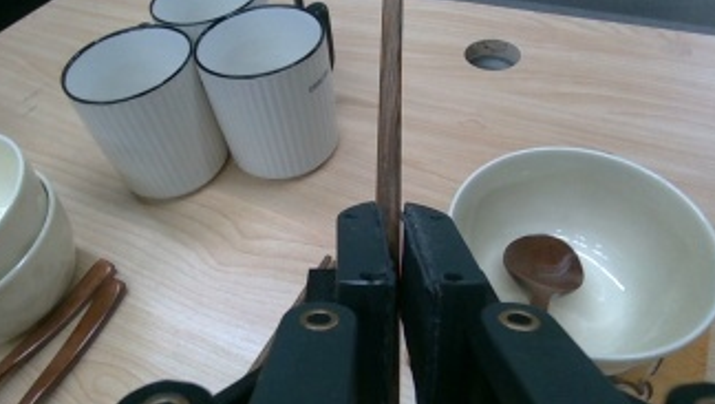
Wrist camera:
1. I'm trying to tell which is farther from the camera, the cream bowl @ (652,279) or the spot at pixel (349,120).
The spot at pixel (349,120)
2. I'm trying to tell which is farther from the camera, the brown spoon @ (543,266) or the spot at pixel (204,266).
The spot at pixel (204,266)
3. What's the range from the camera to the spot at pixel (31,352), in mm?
Around 278 millimetres
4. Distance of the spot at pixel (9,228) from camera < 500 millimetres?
Yes
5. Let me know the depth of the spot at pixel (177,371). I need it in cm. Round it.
Around 27 centimetres
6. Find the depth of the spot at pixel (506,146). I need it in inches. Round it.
Around 14 inches
